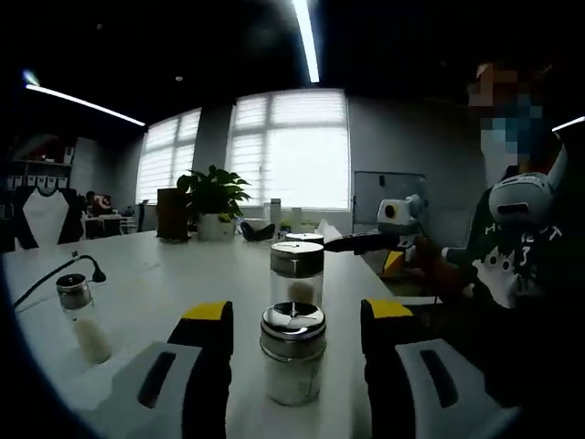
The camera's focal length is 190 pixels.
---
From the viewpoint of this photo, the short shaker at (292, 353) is 0.3 ft away.
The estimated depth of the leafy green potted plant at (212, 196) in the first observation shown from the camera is 2.8 ft.
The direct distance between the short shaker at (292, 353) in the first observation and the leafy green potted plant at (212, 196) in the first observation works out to 2.8 ft.
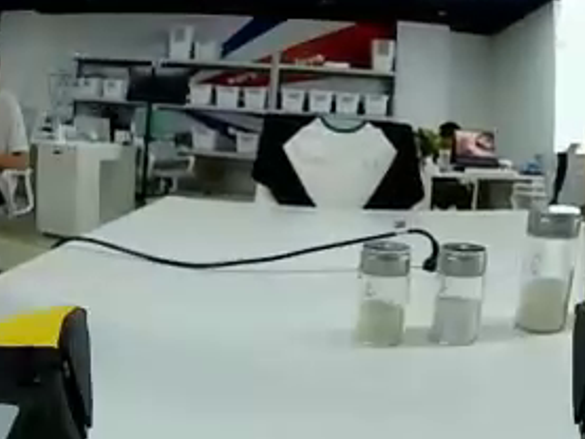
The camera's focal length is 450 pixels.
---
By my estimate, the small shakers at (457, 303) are 1.2 ft from the camera.
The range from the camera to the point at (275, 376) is 1.1 ft.
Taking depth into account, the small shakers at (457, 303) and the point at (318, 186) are 2.9 ft apart.
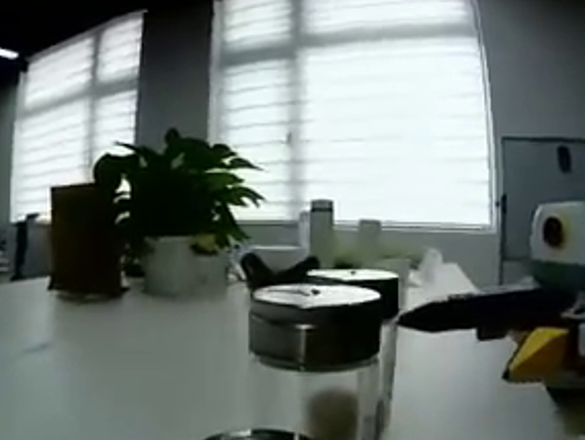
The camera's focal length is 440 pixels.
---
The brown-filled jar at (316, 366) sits 0.5 ft from the camera.
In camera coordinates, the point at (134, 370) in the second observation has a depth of 1.0 ft.
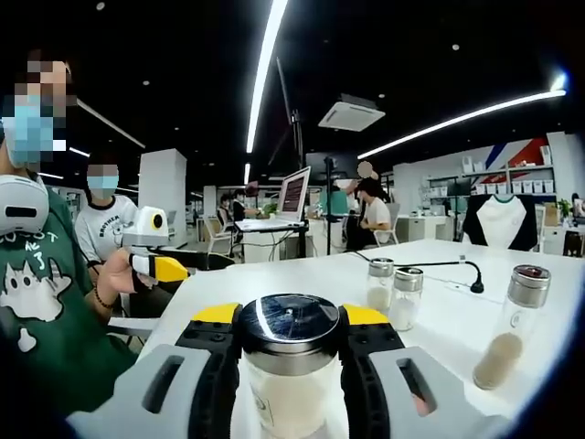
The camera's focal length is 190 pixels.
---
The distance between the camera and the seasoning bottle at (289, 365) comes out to 0.2 ft.
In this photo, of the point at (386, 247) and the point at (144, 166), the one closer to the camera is the point at (386, 247).
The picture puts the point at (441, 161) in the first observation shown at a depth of 6.4 ft.
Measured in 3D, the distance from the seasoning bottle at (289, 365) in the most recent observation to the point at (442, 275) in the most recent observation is 1.7 ft.
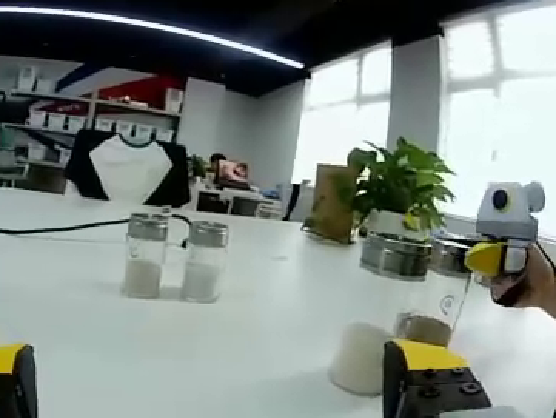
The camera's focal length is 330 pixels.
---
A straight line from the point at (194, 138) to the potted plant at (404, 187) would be 14.8 ft long.
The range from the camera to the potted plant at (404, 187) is 3.1 ft.
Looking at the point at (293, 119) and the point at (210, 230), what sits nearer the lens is the point at (210, 230).
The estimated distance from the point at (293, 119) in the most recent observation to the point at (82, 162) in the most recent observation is 12.7 ft.
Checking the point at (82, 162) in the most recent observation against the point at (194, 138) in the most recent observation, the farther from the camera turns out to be the point at (194, 138) in the most recent observation.
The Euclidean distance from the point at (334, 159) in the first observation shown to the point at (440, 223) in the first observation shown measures 5.4 ft.
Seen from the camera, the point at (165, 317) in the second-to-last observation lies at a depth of 0.8 ft.
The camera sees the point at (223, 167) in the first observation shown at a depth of 8.3 ft.
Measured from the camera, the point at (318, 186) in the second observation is 4.0 ft away.
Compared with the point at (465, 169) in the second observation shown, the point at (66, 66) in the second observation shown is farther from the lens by 6.0 ft.
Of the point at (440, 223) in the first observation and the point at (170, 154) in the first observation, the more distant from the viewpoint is the point at (170, 154) in the first observation.
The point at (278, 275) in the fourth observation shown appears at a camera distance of 1.7 ft.
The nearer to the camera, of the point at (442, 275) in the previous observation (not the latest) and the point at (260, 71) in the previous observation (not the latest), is the point at (442, 275) in the previous observation (not the latest).
